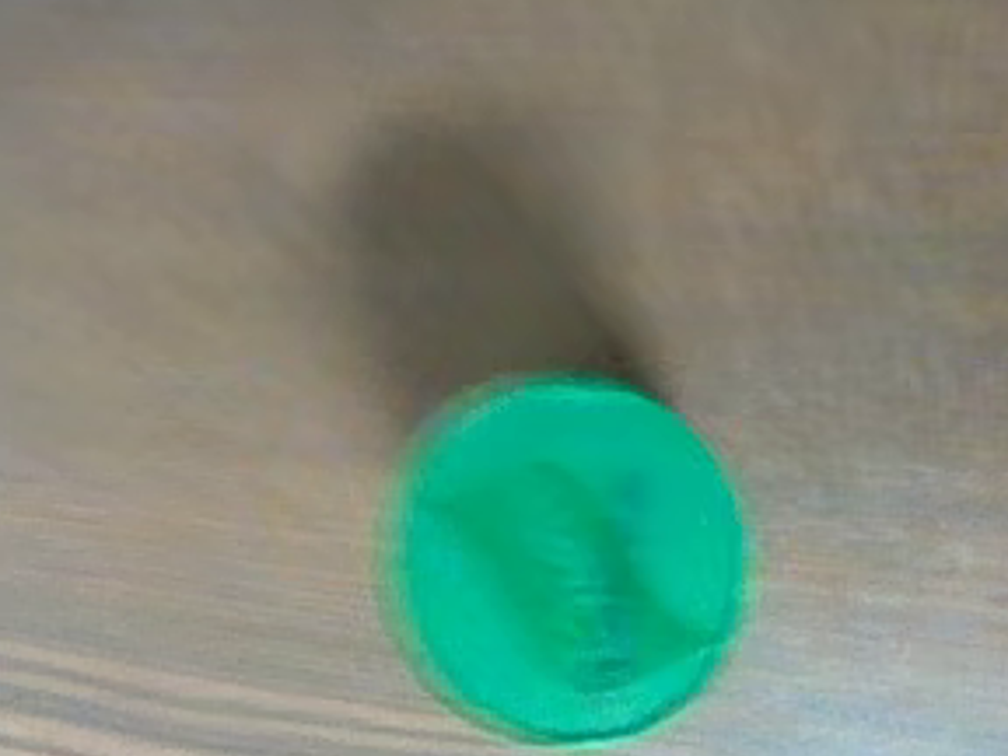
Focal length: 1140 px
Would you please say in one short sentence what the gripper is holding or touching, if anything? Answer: No gripper is in view, so nothing can be seen being held or touched.
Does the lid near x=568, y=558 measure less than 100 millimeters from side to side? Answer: yes
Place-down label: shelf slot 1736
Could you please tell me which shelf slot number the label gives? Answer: Slot 1736
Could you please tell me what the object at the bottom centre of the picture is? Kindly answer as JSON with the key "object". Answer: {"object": "round green object that looks like a lid or cap"}
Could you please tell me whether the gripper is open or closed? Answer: I can't tell, because the gripper's fingers aren't visible in this photo.
